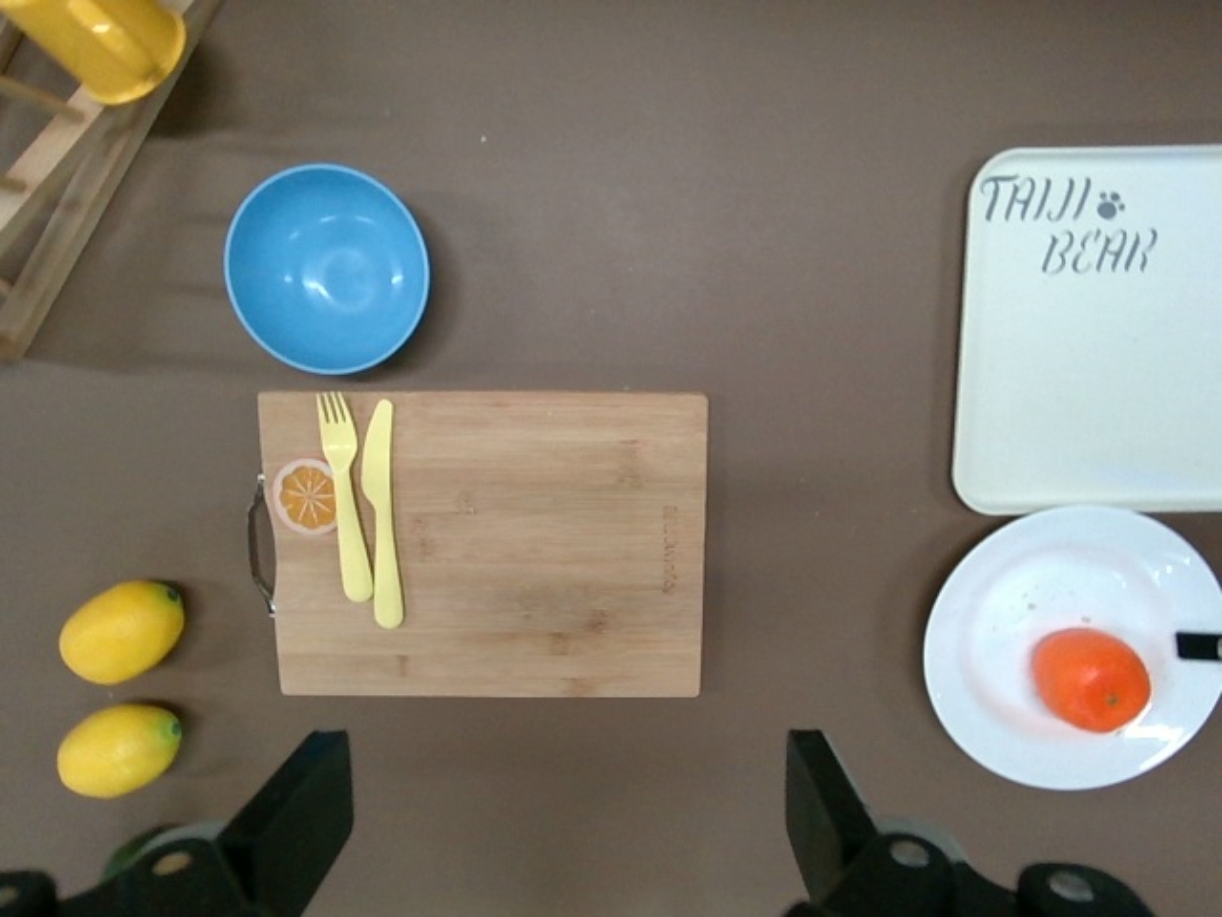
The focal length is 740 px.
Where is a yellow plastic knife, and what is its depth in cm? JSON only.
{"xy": [375, 457], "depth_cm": 54.3}
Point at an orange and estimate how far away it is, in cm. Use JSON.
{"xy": [1093, 679], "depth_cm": 53.8}
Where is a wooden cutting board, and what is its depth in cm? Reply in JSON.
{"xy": [548, 507], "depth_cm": 55.3}
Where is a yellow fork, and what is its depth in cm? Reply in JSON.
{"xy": [337, 428], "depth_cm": 53.7}
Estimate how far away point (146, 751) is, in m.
0.549
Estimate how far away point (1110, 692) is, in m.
0.531
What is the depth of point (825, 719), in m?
0.600
